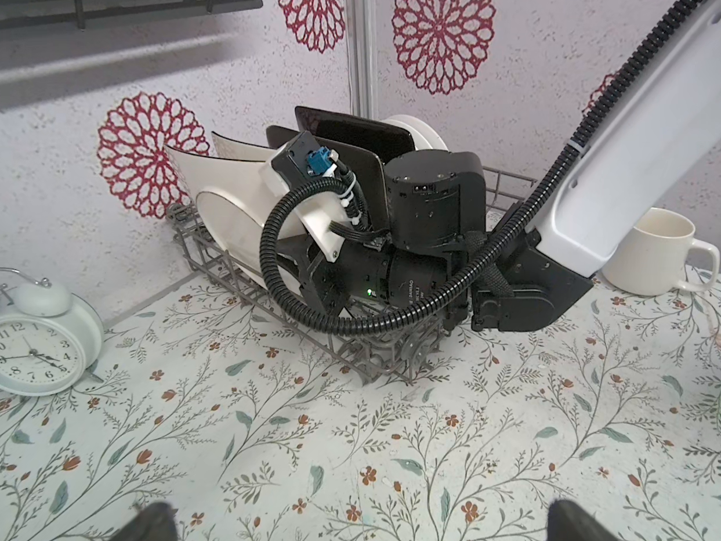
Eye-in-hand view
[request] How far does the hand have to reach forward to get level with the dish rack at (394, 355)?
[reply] 13.0 in
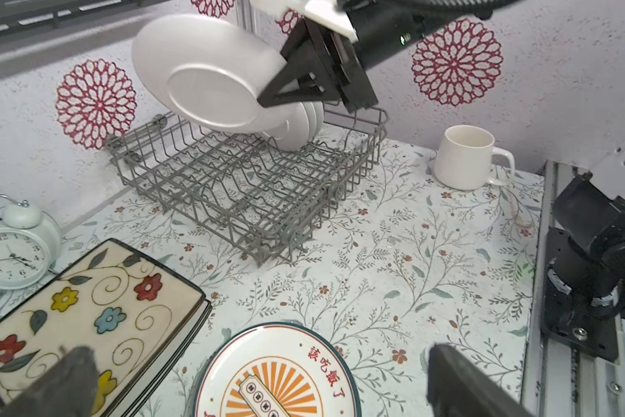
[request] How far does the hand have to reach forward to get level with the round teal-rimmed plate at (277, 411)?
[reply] 6.5 in
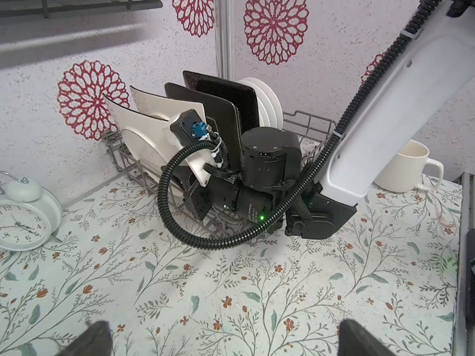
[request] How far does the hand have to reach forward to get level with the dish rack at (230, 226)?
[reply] 13.8 in
